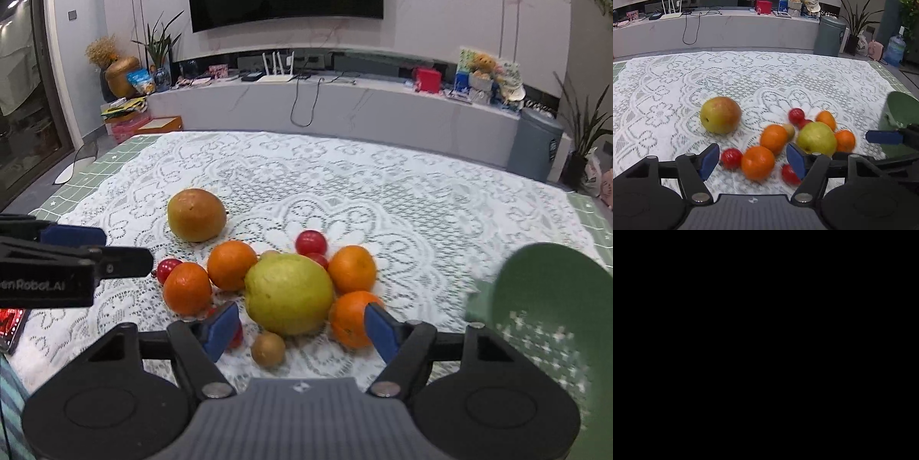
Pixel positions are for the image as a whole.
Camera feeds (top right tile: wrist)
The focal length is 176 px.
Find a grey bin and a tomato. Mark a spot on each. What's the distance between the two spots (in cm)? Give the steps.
Grey bin: pixel (830, 35), depth ≈ 134.3 cm
Tomato: pixel (731, 158), depth ≈ 22.6 cm
Difference across the image ≈ 98.8 cm
Depth difference = 134.3 - 22.6 = 111.7 cm
Total distance = √(difference across the image² + depth difference²) = √(98.8² + 111.7²) = 149.1 cm
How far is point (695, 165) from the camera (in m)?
0.10
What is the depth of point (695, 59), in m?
0.47
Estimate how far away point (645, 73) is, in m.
0.41
